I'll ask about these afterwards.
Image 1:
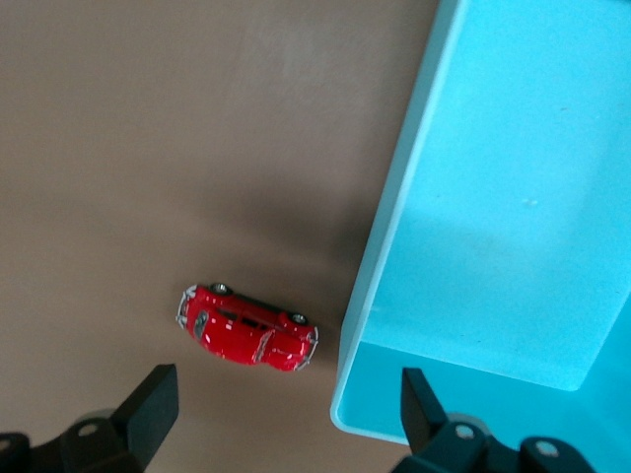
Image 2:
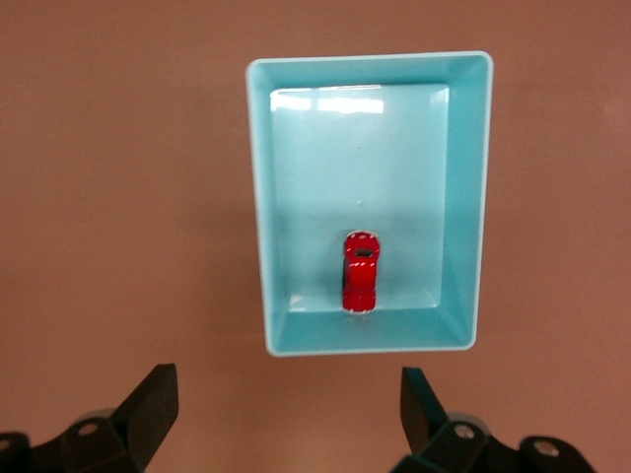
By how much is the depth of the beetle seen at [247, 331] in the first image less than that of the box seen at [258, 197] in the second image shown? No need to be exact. 119 millimeters
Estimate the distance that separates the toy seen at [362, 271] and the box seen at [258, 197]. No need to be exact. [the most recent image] 155 millimeters
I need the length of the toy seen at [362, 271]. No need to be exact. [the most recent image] 106 millimeters
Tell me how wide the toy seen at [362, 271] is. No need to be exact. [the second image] 41 millimeters
